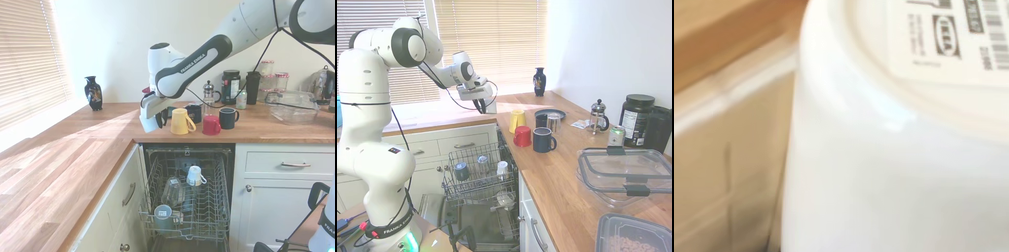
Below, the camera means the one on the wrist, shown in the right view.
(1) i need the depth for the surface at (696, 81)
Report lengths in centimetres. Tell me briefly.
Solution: From the viewpoint of this photo, the surface at (696, 81) is 30.2 cm away.
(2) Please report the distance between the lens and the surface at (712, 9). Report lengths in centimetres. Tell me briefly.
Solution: The surface at (712, 9) has a depth from the camera of 29.5 cm.
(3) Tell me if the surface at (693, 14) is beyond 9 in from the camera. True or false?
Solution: true
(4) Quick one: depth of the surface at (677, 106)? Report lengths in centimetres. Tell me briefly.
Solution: In this image, the depth of the surface at (677, 106) is roughly 30.3 cm.
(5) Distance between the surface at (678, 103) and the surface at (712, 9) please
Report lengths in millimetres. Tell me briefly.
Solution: The surface at (712, 9) lies at a distance from the surface at (678, 103) of about 50 mm.
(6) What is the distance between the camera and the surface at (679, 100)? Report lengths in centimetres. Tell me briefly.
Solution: The estimated depth of the surface at (679, 100) from the camera is 30.2 cm.
